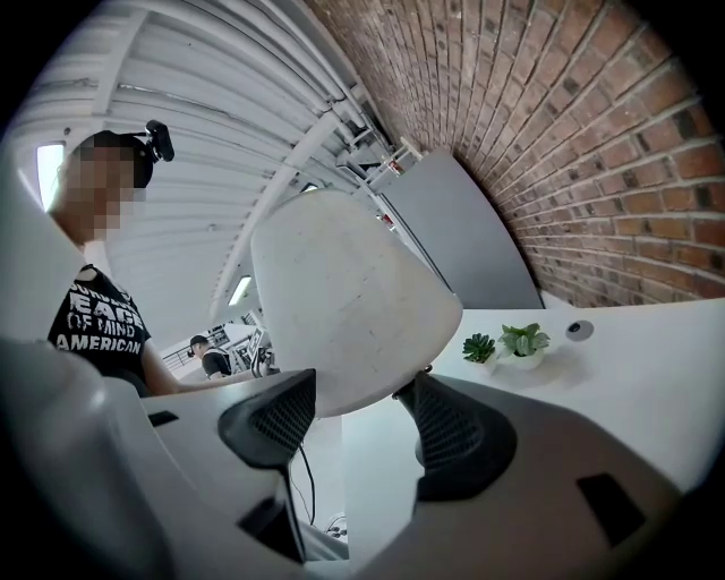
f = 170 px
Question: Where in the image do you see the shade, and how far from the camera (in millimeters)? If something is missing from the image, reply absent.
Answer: (341, 305), 103 millimetres

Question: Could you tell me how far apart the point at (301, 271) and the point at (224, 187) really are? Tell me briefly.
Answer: The real-world distance between the point at (301, 271) and the point at (224, 187) is approximately 2478 millimetres.

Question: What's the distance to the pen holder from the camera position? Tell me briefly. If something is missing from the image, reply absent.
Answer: absent

